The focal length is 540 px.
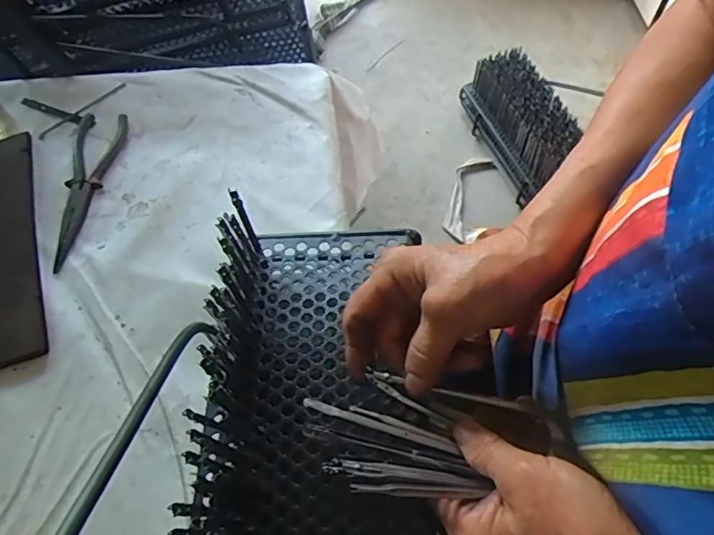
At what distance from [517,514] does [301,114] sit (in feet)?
1.503

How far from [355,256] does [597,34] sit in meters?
1.312

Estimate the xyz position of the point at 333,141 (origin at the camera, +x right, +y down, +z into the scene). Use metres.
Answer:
(-0.025, -0.134, 0.572)

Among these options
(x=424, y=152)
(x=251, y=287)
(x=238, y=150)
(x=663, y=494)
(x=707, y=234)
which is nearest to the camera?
(x=707, y=234)

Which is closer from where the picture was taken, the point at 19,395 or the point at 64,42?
the point at 19,395

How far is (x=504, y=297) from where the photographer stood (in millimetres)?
291

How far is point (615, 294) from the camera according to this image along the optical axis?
22.3cm

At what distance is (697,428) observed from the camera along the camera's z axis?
21.1 cm

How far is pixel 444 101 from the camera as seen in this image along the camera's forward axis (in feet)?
4.428

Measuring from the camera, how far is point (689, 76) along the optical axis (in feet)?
1.032

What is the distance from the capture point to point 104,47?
0.696 meters

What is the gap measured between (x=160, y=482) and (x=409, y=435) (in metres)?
0.218

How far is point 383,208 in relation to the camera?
1175 mm

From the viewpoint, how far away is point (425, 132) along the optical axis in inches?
50.79

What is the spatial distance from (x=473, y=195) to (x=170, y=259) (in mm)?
820

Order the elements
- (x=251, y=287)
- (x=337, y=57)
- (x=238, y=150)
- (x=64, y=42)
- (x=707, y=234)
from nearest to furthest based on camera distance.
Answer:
(x=707, y=234), (x=251, y=287), (x=238, y=150), (x=64, y=42), (x=337, y=57)

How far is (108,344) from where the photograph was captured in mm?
474

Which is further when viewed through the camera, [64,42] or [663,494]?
[64,42]

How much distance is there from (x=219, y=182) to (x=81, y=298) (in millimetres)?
170

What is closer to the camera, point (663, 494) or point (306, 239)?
point (663, 494)

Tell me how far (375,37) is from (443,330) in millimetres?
1342

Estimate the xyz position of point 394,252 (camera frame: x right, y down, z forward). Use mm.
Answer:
(22, -9, 319)

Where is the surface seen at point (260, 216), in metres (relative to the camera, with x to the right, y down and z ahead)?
(-0.093, -0.050, 0.524)
